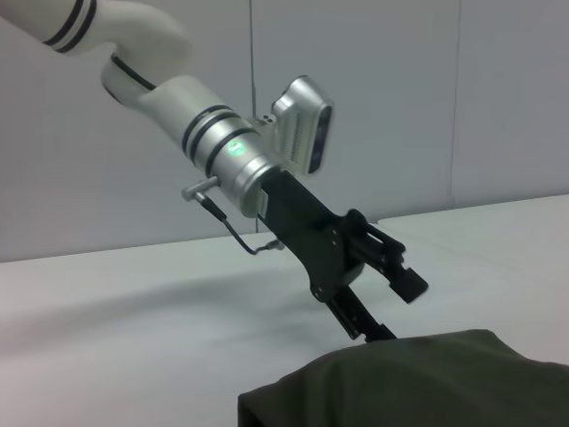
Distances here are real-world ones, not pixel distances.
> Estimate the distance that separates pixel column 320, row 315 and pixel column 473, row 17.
My estimate is 68.0 cm.
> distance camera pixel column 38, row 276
It's 71.7 cm away.
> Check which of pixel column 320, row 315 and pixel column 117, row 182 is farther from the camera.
Looks like pixel column 117, row 182.
